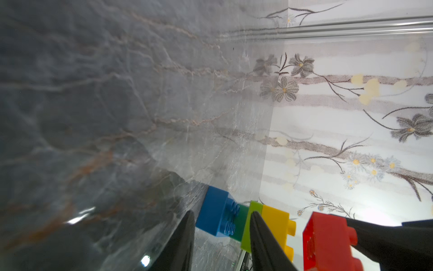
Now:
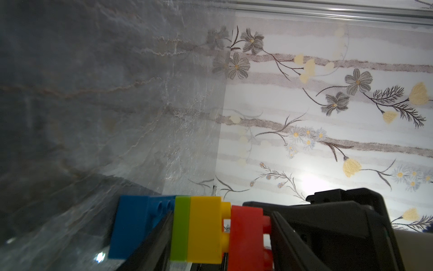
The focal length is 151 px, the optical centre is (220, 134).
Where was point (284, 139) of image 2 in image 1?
[341, 165]
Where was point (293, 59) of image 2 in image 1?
[349, 80]
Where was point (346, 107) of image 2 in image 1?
[429, 132]
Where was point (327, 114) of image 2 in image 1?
[401, 140]
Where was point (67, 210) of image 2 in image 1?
[188, 193]
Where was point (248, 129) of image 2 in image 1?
[296, 152]
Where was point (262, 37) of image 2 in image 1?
[312, 60]
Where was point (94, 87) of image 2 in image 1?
[206, 118]
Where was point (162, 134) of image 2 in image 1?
[229, 150]
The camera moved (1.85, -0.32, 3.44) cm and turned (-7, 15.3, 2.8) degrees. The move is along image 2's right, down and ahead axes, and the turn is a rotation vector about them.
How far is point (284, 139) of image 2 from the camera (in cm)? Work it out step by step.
Match in image 1: (341, 165)
Lens distortion: small
Without the rotation = (341, 165) rotated by (7, -15.3, -2.8) degrees = (285, 139)
Disparity in x = 285 - 284 = 1 px, too small to triangulate
Estimated depth ≈ 68.2 cm
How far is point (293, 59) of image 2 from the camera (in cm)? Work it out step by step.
Match in image 1: (349, 80)
Lens distortion: small, but non-square pixels can throw off triangulation
Estimated depth ≈ 62.4 cm
